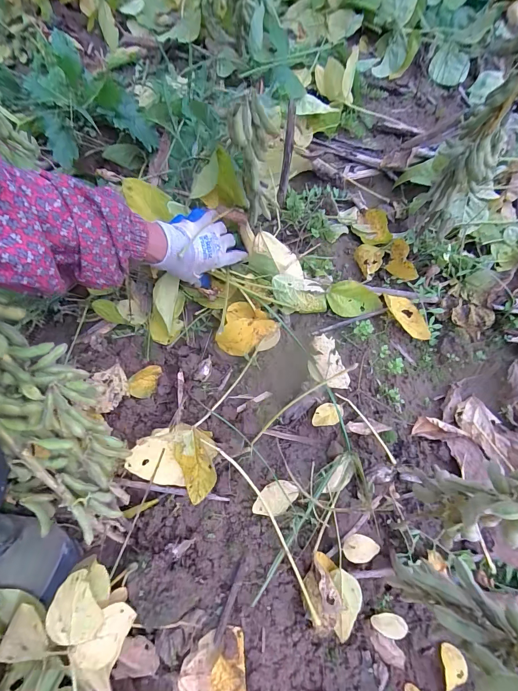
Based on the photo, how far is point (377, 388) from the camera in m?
0.492

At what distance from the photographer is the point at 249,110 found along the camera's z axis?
37.6 centimetres

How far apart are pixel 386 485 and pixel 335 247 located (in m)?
0.409

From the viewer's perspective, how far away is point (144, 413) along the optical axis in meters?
0.496

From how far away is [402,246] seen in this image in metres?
0.545

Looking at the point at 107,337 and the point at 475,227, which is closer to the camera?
the point at 107,337

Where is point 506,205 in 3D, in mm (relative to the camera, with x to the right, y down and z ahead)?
(485, -275, 647)

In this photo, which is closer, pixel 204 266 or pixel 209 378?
pixel 204 266

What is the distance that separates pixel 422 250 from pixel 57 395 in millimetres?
572

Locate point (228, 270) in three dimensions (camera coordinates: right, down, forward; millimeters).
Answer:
(-47, -118, 516)

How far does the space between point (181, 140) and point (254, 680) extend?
829 mm

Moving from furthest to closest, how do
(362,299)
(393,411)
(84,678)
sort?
1. (362,299)
2. (393,411)
3. (84,678)

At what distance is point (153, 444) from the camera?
44.3cm

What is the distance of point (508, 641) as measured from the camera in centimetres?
19.4

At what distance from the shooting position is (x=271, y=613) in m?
0.407

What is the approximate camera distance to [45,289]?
0.322 meters

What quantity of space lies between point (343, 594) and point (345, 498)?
10.6 cm

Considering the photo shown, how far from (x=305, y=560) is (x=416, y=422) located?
246 mm

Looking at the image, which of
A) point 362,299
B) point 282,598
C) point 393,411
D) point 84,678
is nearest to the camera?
point 84,678

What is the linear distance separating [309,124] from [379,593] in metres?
0.851

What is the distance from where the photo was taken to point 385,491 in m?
0.441

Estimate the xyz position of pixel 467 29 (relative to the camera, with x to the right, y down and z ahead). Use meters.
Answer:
(0.625, -0.948, 0.991)

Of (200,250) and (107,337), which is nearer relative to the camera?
(200,250)
